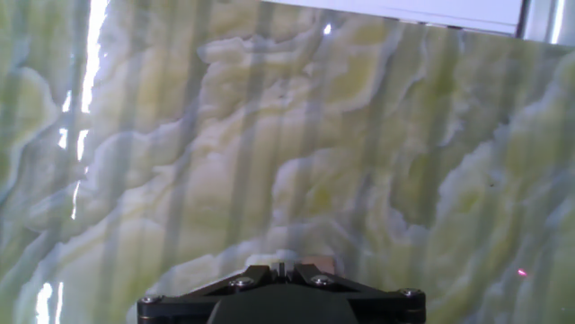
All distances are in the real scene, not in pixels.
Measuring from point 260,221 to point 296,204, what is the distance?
1.03 inches

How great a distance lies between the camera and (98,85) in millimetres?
266

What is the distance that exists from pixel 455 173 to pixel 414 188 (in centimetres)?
2.7

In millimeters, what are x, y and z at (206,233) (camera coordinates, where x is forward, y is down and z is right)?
(266, 49, -55)

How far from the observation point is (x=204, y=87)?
263mm

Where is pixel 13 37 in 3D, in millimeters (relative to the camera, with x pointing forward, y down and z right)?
(267, -79, -182)

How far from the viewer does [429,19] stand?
25.5cm

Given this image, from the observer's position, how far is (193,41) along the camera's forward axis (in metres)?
0.262

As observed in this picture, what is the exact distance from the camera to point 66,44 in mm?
265

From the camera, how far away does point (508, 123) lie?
25.6 cm

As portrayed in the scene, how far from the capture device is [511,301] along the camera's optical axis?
0.259 metres

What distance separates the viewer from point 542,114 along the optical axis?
0.835 ft

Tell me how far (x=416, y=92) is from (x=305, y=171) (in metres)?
0.086

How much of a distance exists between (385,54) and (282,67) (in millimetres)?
66

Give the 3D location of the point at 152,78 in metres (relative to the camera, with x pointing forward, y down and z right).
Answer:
(0.264, -0.051, -0.090)

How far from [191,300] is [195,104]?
170mm

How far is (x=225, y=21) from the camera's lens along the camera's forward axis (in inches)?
10.26

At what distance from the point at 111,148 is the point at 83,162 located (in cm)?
2.1
